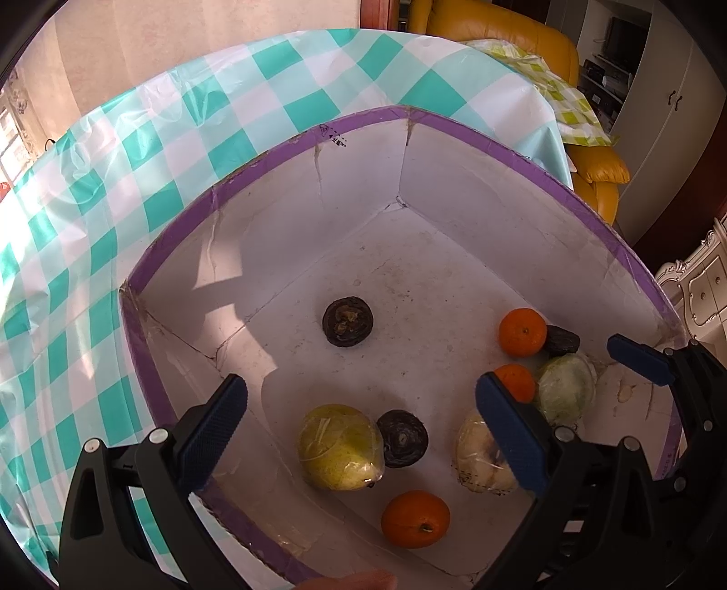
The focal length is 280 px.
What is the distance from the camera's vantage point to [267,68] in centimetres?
25.8

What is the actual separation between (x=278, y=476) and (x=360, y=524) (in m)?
0.067

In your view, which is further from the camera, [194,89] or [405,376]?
[194,89]

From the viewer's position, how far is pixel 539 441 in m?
0.062

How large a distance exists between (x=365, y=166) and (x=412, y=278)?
0.334 feet

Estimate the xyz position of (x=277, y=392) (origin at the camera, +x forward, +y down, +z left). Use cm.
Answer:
(19.1, 6.8, 6.1)

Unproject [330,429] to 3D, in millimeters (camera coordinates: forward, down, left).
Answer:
(149, 75, 18)

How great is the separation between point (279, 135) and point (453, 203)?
0.217 m

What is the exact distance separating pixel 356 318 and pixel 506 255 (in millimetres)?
143

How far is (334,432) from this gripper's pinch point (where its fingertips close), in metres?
0.047

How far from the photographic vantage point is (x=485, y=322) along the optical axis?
22.2 cm

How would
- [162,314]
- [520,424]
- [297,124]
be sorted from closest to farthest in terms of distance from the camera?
[520,424] → [162,314] → [297,124]

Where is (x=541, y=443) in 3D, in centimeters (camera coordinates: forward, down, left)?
(6.1, 4.2, -5.2)

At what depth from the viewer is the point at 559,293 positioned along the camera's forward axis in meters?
0.199

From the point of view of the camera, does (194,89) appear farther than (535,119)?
Yes

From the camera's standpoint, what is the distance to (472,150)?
0.177m

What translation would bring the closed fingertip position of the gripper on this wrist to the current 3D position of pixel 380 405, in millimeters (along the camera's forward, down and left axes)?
(60, 41, -14)

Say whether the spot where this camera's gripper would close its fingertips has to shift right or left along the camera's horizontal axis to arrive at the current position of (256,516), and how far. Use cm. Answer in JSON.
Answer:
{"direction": "left", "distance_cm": 4.2}

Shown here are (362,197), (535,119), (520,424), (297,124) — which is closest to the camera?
(520,424)

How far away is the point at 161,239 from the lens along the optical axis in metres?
0.113

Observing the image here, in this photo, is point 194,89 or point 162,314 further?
point 194,89

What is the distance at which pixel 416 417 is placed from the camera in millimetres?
168

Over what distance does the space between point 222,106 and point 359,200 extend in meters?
0.243

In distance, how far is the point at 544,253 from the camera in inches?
7.49

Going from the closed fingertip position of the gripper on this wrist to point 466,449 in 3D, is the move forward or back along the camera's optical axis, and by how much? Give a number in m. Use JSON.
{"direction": "forward", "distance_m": 0.022}

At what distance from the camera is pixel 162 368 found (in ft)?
0.334

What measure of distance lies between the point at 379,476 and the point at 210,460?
0.342 feet
